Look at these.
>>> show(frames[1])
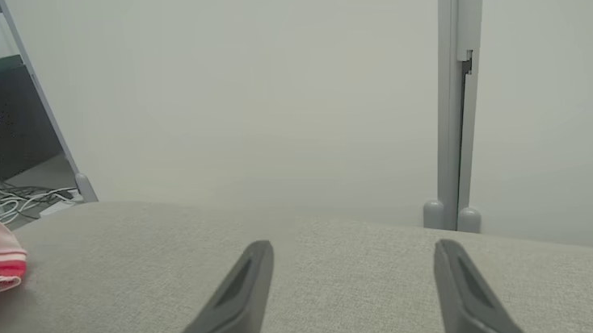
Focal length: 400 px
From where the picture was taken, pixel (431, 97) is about 65.0 centimeters away.
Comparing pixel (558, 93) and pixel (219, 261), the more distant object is pixel (558, 93).
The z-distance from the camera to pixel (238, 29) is 77.1 centimeters.
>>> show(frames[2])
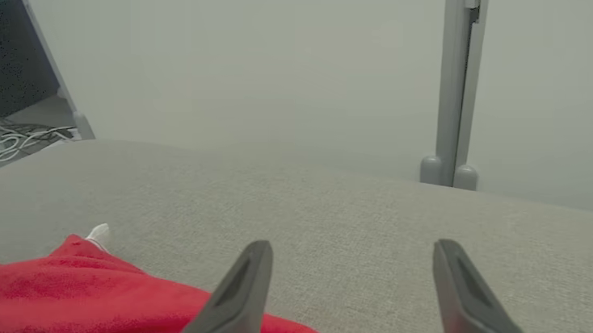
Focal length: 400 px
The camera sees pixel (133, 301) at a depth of 22.3 centimeters.
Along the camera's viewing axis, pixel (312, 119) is 81.1 centimeters out.
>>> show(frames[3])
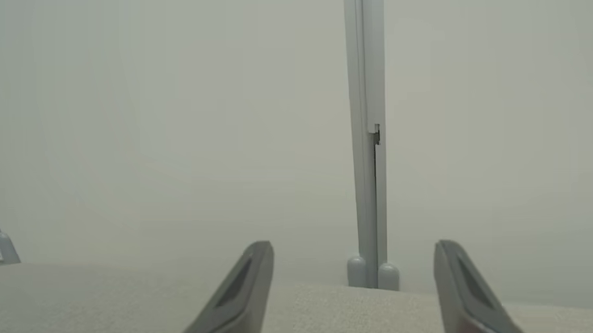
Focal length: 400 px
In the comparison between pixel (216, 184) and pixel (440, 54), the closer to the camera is pixel (440, 54).
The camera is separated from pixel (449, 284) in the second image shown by 8.6 centimeters.
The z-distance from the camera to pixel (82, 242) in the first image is 49.6 centimeters.
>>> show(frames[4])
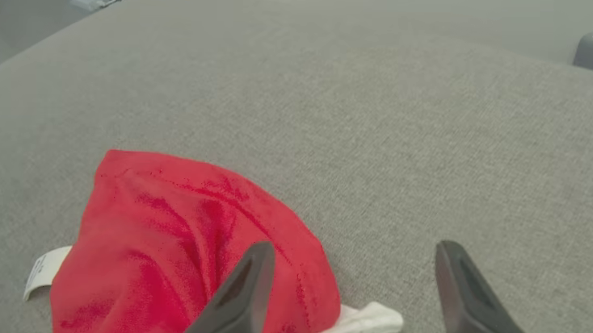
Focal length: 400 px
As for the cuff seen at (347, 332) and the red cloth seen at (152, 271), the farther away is the red cloth.
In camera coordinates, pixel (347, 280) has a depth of 17.5 centimeters.
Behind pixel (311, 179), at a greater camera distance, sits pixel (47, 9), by 229.5 centimeters.
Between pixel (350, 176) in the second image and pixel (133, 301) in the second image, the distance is 27.4 centimeters.
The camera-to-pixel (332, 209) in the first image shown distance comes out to 82.4 centimeters.
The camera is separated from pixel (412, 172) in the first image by 71.6 centimeters.
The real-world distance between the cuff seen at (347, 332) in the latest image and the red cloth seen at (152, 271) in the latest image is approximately 8.0 centimeters.
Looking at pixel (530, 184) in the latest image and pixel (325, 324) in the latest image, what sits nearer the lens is pixel (325, 324) in the latest image.
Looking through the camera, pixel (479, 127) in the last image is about 23.3 centimeters away.
